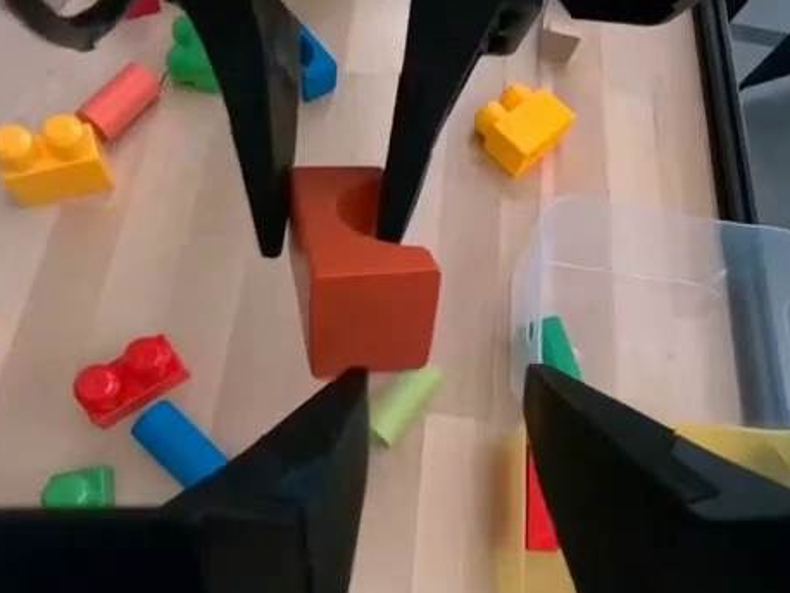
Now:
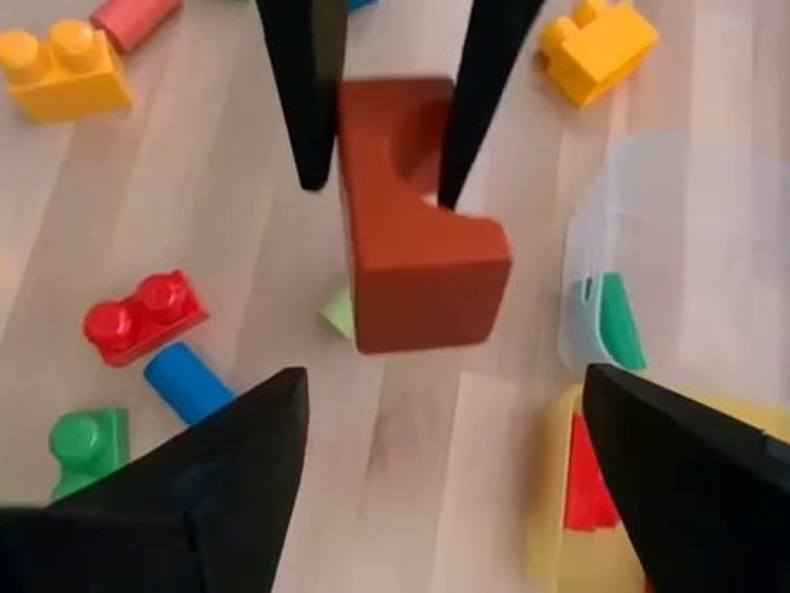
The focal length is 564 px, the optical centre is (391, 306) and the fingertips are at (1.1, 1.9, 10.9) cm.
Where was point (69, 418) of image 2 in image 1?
[60, 477]
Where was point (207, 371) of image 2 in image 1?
[192, 426]
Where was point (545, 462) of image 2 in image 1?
[506, 492]
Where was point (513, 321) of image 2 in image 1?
[469, 363]
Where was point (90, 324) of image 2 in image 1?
[80, 387]
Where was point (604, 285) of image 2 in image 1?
[544, 326]
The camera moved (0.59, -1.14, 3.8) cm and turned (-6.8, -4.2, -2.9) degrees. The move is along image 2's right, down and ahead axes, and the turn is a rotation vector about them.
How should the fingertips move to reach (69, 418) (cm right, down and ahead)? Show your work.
In image 1: (60, 477)
Lens distortion: small
With the camera's turn undone = (60, 477) rotated by (6.8, 4.2, 2.9) degrees = (115, 386)
Parallax in x = 115 - 69 = 46 px
Pixels from centre = 115 - 391 = -276 px
Depth = (focal length * move right - pixels from centre * move ahead) / parallax = (564 * 0.59 - (-276) * 3.8) / 46 = (332.76 - (-1048.8)) / 46 = 1381.56 / 46 = 30.0 cm
Right of the camera ≈ -17.3 cm
Down from the camera ≈ 6.0 cm
From the fingertips = (right, down, depth) - fingertips = (-17.3, 6.0, 30.0) - (1.1, 1.9, 10.9) = (-18.4, 4.1, 19.1) cm
Between the fingers? no
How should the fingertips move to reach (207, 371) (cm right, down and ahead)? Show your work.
In image 1: (192, 426)
Lens distortion: small
With the camera's turn undone = (192, 426) rotated by (6.8, 4.2, 2.9) degrees = (236, 347)
Parallax in x = 236 - 207 = 29 px
Pixels from centre = 236 - 391 = -155 px
Depth = (focal length * move right - pixels from centre * move ahead) / parallax = (564 * 0.59 - (-155) * 3.8) / 29 = (332.76 - (-589)) / 29 = 921.76 / 29 = 31.8 cm
Right of the camera = (x - centre x) * depth / focal length = (207 - 391) * 31.8 / 564 = -10.4 cm
Down from the camera = (y - centre y) * depth / focal length = (371 - 306) * 31.8 / 564 = 3.7 cm
From the fingertips = (right, down, depth) - fingertips = (-10.4, 3.7, 31.8) - (1.1, 1.9, 10.9) = (-11.5, 1.8, 20.9) cm
Between the fingers? no
